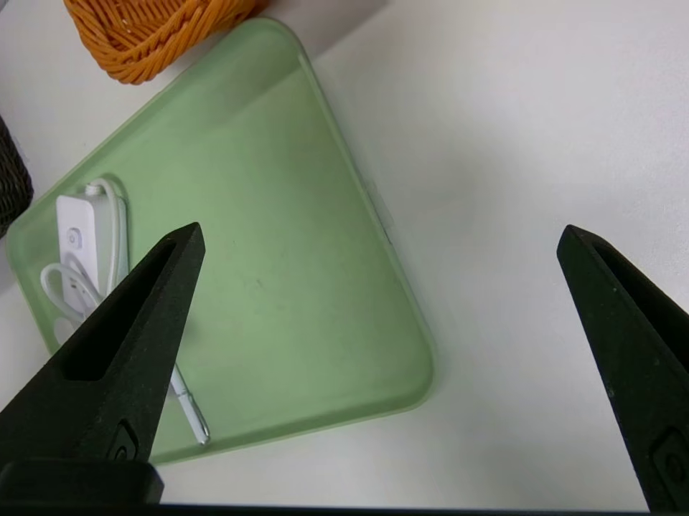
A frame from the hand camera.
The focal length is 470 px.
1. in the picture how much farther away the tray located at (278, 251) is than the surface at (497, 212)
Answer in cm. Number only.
6.7
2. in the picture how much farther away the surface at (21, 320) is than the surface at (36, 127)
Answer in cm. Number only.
7.3
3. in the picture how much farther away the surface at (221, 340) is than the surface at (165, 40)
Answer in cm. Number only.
13.8
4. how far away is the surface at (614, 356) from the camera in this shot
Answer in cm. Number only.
9.2
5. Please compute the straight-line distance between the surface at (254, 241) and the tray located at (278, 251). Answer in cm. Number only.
2.1
